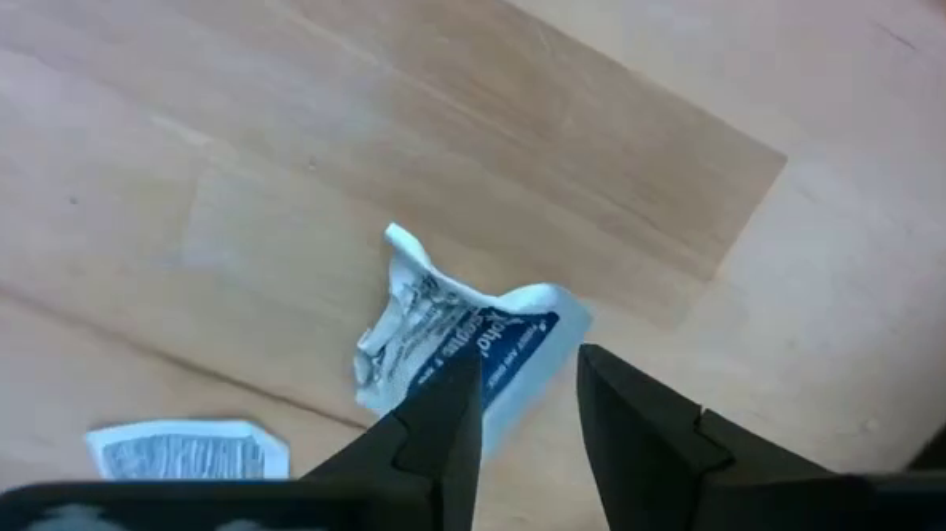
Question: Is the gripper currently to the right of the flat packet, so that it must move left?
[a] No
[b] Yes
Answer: b

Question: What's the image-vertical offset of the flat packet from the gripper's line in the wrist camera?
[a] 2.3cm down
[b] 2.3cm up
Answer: a

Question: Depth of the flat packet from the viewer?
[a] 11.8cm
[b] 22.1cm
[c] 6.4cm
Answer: a

